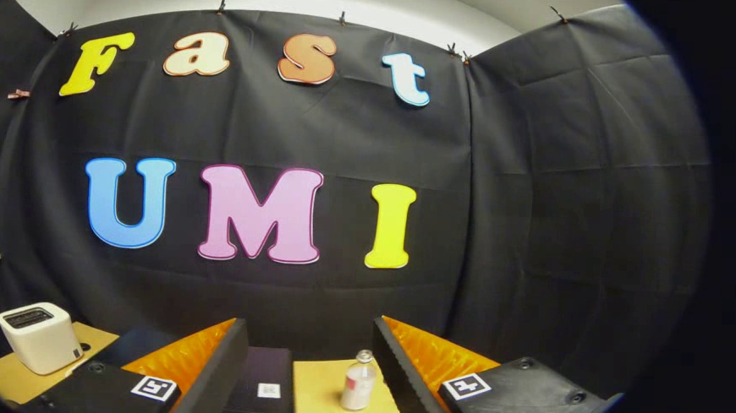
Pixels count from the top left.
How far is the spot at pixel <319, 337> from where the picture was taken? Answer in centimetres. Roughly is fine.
78 centimetres.
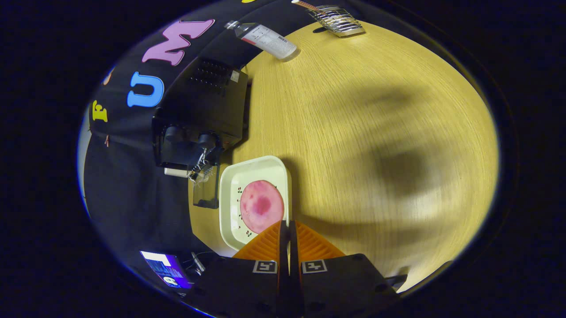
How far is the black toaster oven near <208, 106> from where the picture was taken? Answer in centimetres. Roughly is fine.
22 centimetres.
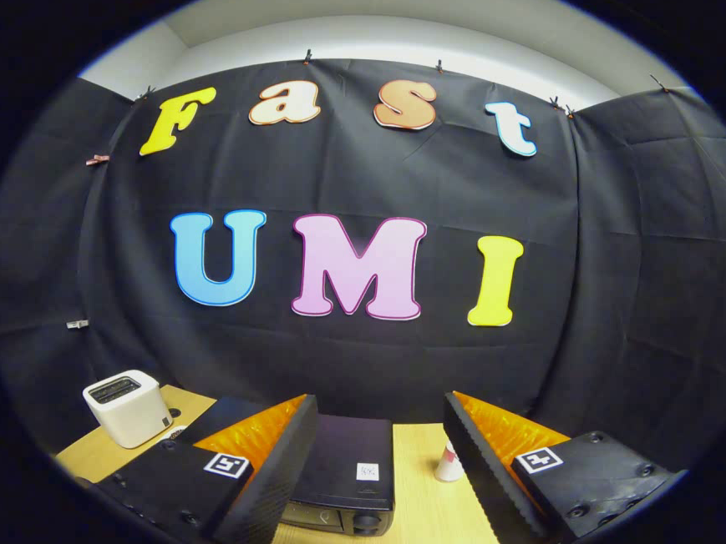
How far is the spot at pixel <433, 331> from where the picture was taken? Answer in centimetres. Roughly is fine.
77 centimetres.
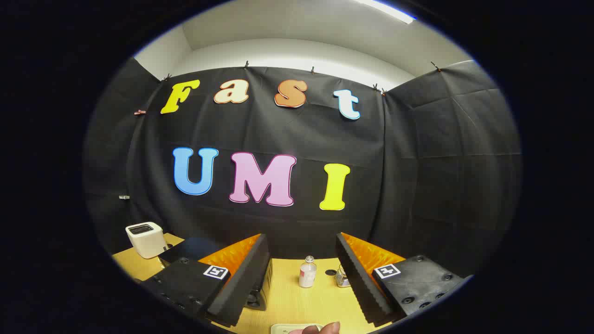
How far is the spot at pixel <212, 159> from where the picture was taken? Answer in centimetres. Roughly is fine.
73 centimetres.
